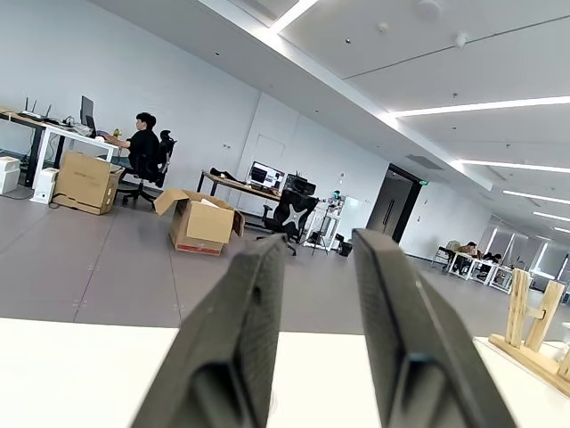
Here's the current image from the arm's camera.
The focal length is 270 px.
Prompt: camera to the spot at pixel <80, 387> distance pls
Use meters. No need to be exact.
Response: 0.28 meters.

Prompt: Work out how far the spot at pixel <420, 300> is from the spot at pixel <405, 267>. Use meters. No need to be exact.
Response: 0.01 meters.

Prompt: Please tell me whether the spot at pixel <17, 406> or the spot at pixel <420, 300> is farther from the camera.
Response: The spot at pixel <17, 406>.

